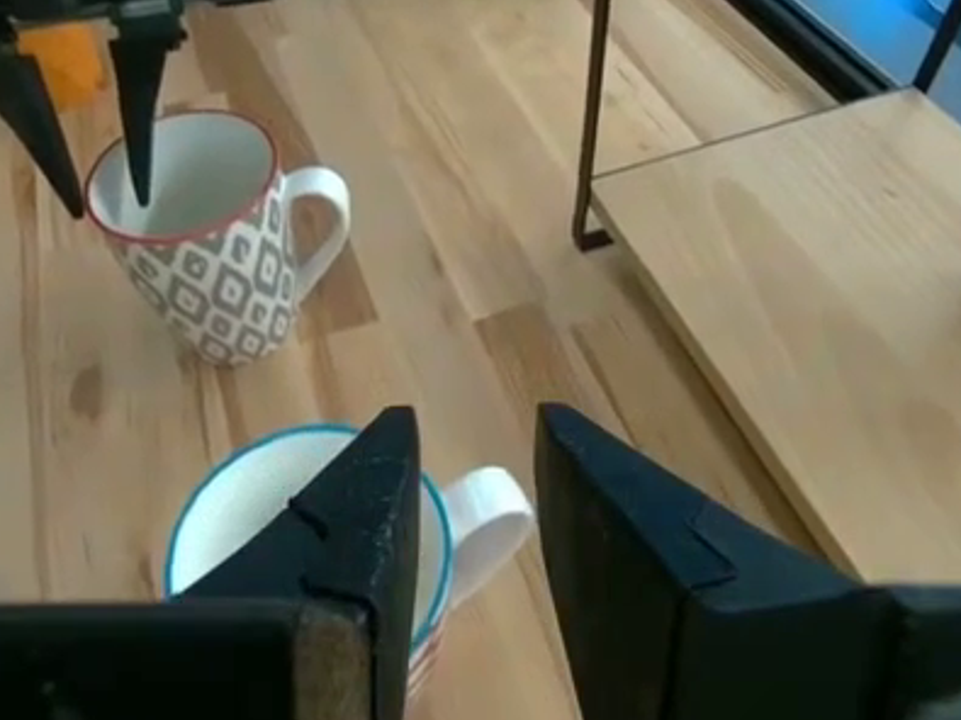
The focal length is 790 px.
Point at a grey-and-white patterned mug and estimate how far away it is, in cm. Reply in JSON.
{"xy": [203, 244], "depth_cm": 31.9}
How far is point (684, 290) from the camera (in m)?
0.35
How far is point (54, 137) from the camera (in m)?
0.33
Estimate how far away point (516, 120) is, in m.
0.50
